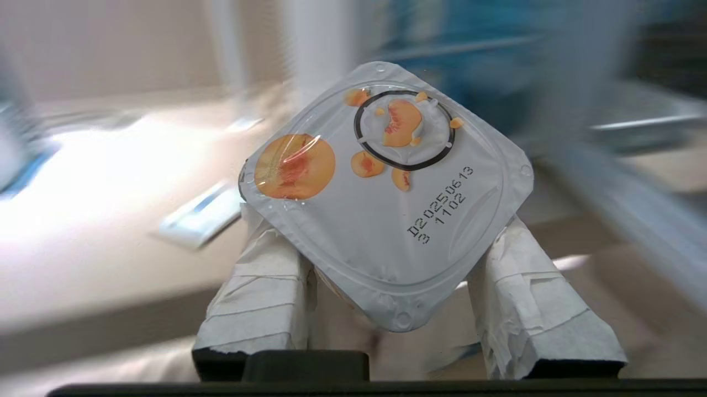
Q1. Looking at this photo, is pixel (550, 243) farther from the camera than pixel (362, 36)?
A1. Yes

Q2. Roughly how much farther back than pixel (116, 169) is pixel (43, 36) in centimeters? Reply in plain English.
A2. Pixel (43, 36) is farther by 15.1 centimetres.

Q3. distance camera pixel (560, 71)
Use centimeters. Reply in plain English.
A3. 53.3 centimetres or so.

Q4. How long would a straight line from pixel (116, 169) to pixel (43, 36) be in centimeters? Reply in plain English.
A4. Somewhere around 43.5 centimetres.

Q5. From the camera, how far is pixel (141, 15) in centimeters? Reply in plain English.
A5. Somewhere near 82.3 centimetres.

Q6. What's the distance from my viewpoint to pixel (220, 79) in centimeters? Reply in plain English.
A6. 93.4 centimetres.

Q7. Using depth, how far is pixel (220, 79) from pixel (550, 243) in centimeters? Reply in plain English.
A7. Around 85.1 centimetres.

